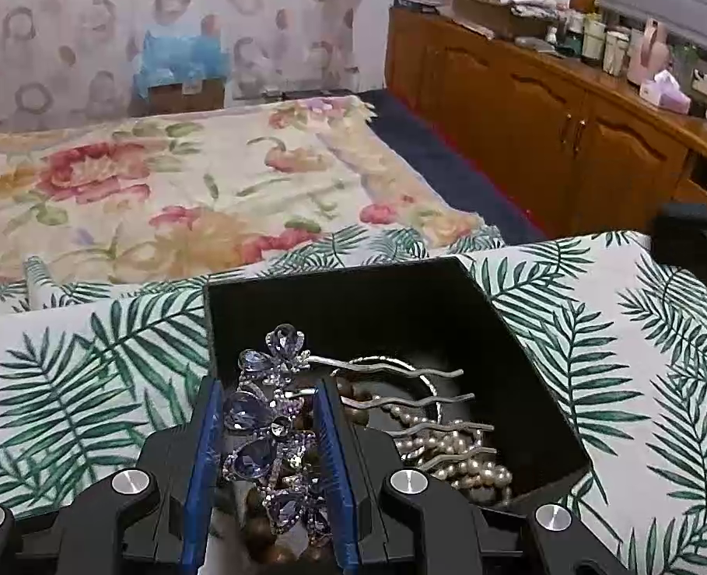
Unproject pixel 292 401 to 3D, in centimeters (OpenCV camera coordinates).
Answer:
(-1.6, 3.0, 12.2)

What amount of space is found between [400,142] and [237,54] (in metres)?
1.043

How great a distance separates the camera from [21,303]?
56.6cm

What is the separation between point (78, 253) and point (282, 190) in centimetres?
42.1

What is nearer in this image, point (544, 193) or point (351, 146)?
point (351, 146)

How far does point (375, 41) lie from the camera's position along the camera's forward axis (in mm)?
2035

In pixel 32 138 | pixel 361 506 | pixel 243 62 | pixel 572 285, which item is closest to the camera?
pixel 361 506

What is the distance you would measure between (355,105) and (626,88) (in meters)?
0.887

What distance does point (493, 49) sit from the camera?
1.523 m

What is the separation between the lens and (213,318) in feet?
0.676

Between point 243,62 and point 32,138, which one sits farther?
point 243,62

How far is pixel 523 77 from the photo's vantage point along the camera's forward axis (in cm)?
144.4

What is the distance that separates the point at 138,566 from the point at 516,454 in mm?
176

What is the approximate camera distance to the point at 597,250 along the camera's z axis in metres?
0.370

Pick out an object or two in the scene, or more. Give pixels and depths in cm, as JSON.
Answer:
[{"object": "black box", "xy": [519, 366], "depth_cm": 19.6}, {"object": "purple crystal hair comb", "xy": [271, 428], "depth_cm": 11.8}, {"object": "palm-leaf cloth", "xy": [659, 366], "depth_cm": 27.8}]

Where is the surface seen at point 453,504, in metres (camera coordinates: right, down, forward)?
(0.018, 0.037, 0.075)

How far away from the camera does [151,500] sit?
7.1 centimetres

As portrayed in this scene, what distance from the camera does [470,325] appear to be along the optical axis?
0.229m
